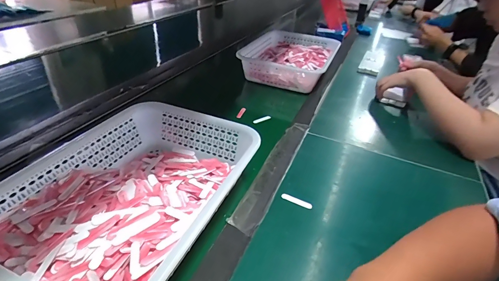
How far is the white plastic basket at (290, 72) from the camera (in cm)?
95.9
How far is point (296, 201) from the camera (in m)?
0.473
